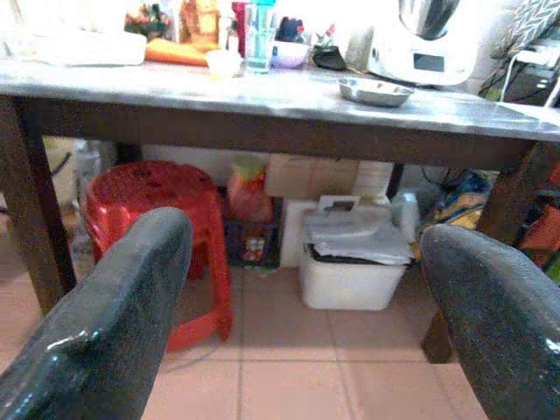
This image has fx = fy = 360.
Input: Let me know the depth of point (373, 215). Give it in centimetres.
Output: 119.5 cm
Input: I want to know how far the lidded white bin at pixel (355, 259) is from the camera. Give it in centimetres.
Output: 104.5 cm
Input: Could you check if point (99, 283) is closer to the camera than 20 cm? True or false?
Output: true
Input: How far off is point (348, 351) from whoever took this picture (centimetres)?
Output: 103.7 cm
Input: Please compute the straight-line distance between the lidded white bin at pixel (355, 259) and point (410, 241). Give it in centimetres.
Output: 27.0 cm
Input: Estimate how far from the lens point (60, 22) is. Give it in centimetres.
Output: 106.3 cm
